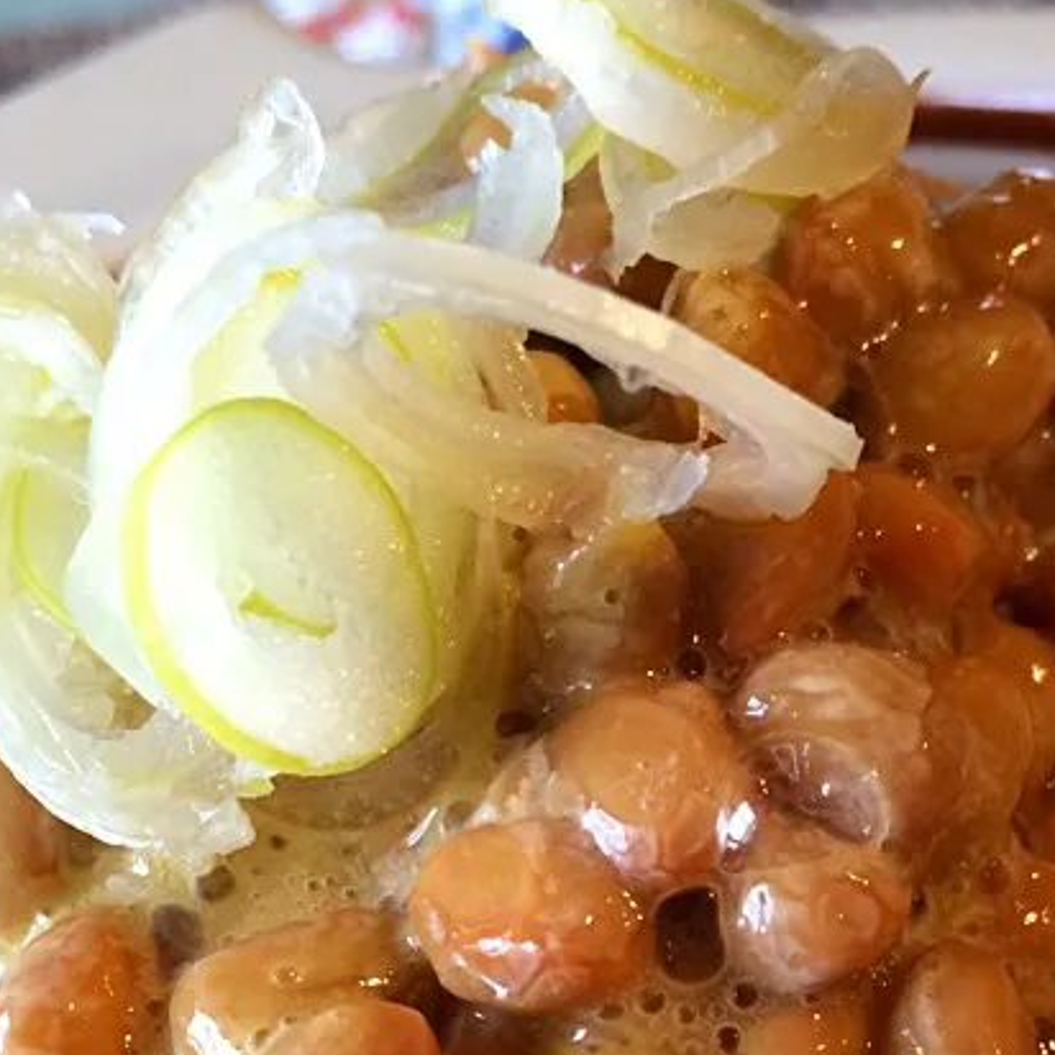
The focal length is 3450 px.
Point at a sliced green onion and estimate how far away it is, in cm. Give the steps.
Position in the image: (280, 590)
Endpoints: (195, 416), (362, 764)
Size in the image = √((362 - 195)² + (764 - 416)²) = 386 px
Physical size ≈ 1.3 cm
Depth = focal length × physical size / size in the image = 3450 × 1.3 / 386 = 11.6 cm
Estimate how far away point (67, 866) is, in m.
0.127
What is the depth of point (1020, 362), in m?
0.130
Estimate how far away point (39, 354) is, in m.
0.121
